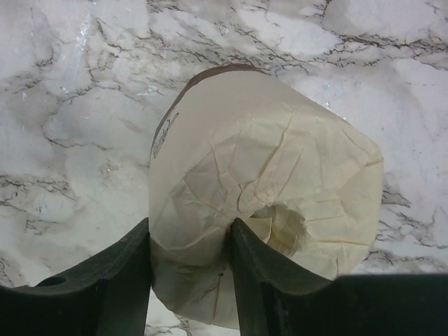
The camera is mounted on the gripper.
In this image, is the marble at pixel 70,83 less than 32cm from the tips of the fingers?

Yes.

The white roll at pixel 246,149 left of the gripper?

No.

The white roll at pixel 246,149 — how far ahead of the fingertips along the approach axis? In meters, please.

Approximately 0.010m.

